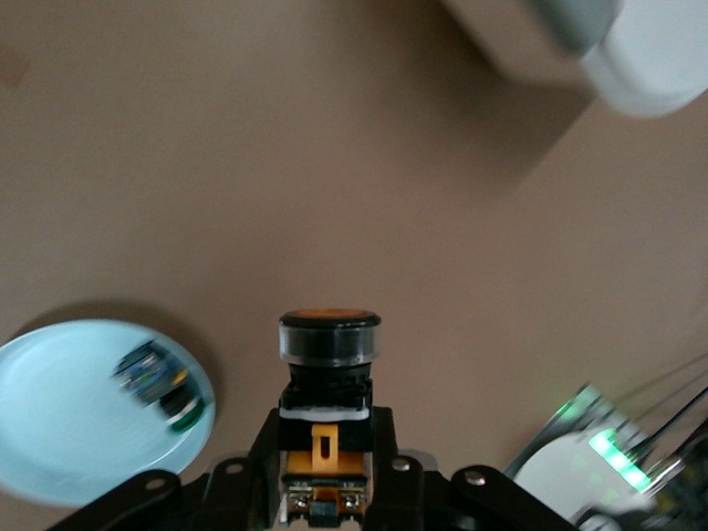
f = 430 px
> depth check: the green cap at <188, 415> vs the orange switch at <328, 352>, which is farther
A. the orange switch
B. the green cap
B.
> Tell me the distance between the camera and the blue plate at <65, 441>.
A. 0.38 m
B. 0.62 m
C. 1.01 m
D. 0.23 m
A.
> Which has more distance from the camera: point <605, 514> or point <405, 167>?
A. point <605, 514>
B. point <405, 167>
A.
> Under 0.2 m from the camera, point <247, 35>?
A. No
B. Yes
A.
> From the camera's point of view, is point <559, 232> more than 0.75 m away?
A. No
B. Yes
A.
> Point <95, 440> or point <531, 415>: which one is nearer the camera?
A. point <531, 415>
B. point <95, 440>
B.
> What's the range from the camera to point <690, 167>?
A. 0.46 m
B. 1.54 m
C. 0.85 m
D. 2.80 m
A.
